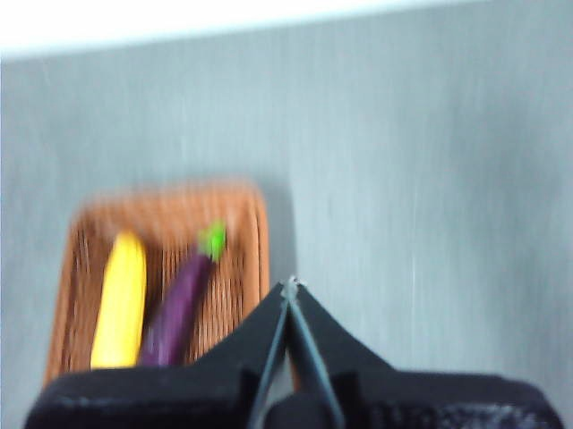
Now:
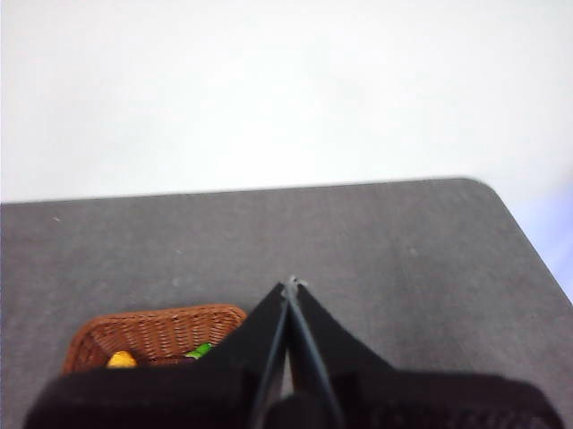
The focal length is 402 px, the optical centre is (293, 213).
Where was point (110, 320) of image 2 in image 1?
[110, 205]
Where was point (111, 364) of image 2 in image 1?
[118, 252]
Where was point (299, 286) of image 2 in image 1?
on the gripper
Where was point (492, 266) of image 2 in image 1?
out of view
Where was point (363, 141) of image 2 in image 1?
out of view
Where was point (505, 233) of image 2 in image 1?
out of view
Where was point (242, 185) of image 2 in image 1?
[259, 20]
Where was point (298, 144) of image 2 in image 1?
out of view
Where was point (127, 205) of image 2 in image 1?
[123, 53]
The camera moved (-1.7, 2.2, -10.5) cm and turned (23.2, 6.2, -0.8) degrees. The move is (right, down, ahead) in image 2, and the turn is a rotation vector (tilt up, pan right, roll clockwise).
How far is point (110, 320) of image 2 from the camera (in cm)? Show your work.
Match in image 1: (110, 205)
Lens distortion: small
Corrected for the turn = (110, 205) rotated by (-23.2, -6.2, 0.8) degrees = (35, 378)
Shift in x = 35 - 110 = -75 px
Pixels from centre = 35 - 293 = -258 px
Depth = (focal length * move right - pixels from centre * move ahead) / shift = (402 * (-1.7) - (-258) * (-10.5)) / (-75) = (-683.4 - 2709) / (-75) = -3392.4 / (-75) = 45.2 cm
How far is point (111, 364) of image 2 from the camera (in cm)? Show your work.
Match in image 1: (118, 252)
Lens distortion: small
Corrected for the turn = (118, 252) rotated by (-23.2, -6.2, 0.8) degrees = (32, 439)
Shift in x = 32 - 111 = -79 px
Pixels from centre = 32 - 293 = -261 px
Depth = (focal length * move right - pixels from centre * move ahead) / shift = (402 * (-1.7) - (-261) * (-10.5)) / (-79) = (-683.4 - 2740.5) / (-79) = -3423.9 / (-79) = 43.3 cm
